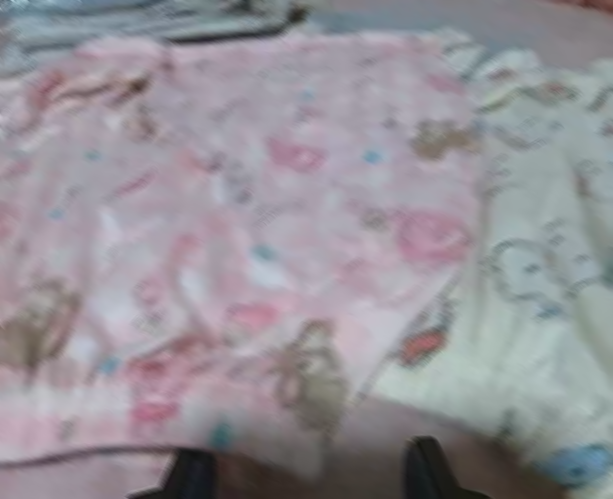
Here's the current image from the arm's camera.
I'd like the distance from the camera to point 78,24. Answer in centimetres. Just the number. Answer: 40.6
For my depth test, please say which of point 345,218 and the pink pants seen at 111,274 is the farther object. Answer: point 345,218
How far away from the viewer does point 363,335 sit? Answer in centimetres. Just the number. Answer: 13.2
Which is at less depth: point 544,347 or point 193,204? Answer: point 544,347
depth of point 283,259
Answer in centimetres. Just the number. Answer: 15.6
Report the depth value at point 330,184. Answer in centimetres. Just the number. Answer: 20.6
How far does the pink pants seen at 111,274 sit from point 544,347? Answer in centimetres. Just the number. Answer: 12.7
